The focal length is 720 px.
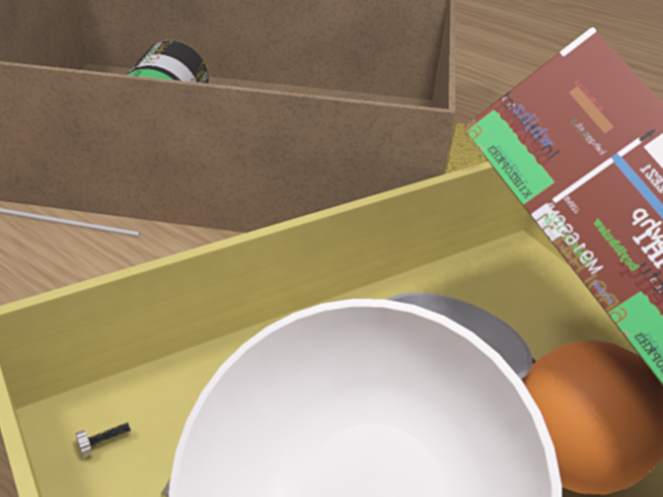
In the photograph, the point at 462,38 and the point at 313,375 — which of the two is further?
the point at 462,38

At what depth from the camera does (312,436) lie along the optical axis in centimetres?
31.5

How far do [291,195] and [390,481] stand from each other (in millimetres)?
270

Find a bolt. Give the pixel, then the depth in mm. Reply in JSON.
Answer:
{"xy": [99, 438], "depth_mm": 383}

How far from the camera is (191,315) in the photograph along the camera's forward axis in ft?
1.430

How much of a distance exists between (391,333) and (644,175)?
0.412 feet

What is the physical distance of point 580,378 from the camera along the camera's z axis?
352 millimetres

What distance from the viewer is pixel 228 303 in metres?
0.446

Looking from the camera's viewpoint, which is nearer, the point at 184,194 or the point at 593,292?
the point at 593,292

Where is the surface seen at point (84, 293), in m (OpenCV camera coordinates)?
(-0.134, 0.024, 0.384)

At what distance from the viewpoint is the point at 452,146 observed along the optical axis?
62.7 centimetres

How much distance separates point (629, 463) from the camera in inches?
13.59

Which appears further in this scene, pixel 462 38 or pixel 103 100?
pixel 462 38

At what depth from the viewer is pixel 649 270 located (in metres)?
0.301

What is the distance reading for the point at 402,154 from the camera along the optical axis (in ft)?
1.618

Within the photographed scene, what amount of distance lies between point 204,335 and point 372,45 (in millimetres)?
387

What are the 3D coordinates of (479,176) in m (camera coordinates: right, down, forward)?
(0.103, -0.050, 0.505)

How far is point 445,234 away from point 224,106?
0.181 m
